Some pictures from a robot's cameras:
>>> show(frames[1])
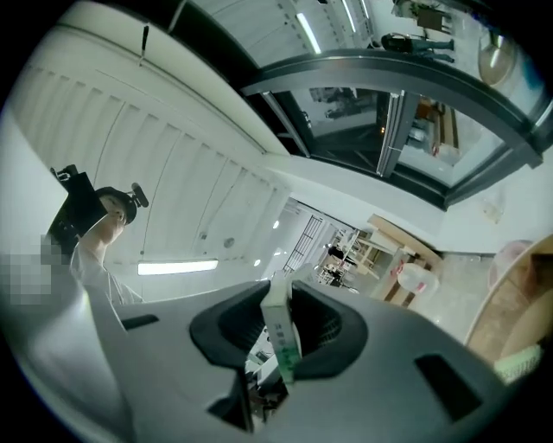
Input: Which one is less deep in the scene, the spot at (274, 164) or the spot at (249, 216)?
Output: the spot at (274, 164)
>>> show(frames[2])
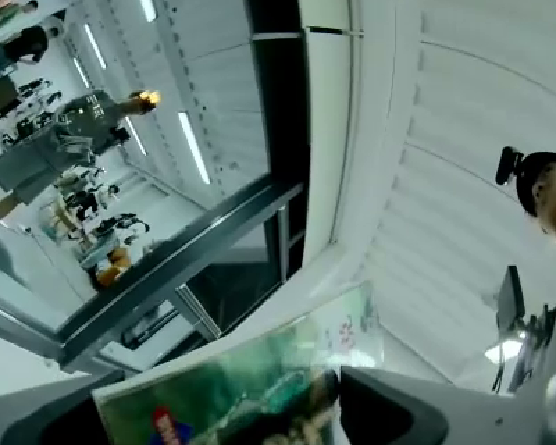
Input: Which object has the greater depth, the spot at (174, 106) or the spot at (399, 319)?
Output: the spot at (174, 106)
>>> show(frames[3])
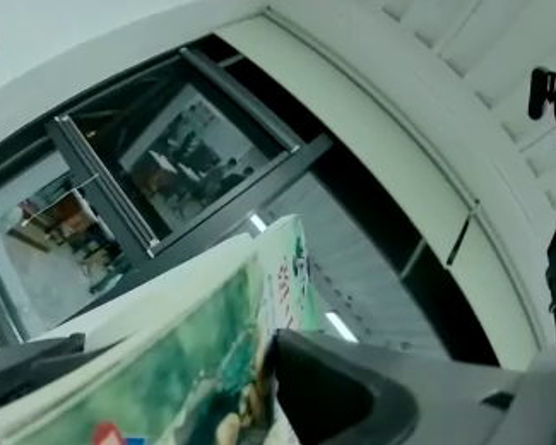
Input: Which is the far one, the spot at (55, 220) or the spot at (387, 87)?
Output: the spot at (55, 220)
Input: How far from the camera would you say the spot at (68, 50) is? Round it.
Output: 0.7 m
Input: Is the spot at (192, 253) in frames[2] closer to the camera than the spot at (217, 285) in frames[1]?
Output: yes
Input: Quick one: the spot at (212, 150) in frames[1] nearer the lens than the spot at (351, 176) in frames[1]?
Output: no
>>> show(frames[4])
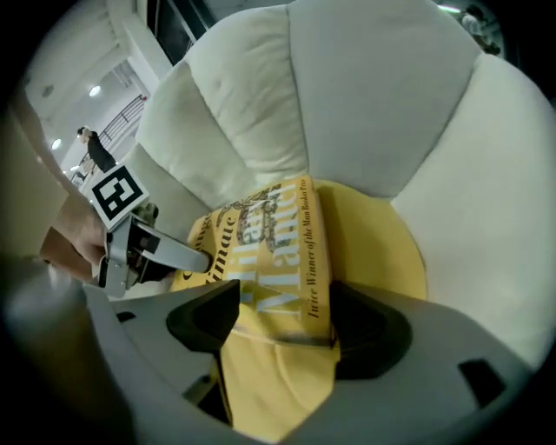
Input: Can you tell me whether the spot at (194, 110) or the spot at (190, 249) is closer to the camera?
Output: the spot at (190, 249)
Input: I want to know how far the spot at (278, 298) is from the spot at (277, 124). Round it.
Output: 0.2 m
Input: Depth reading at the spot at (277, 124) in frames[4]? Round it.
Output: 0.2 m
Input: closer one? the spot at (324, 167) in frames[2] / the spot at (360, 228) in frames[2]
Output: the spot at (324, 167) in frames[2]
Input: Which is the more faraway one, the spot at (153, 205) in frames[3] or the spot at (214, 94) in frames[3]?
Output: the spot at (214, 94) in frames[3]
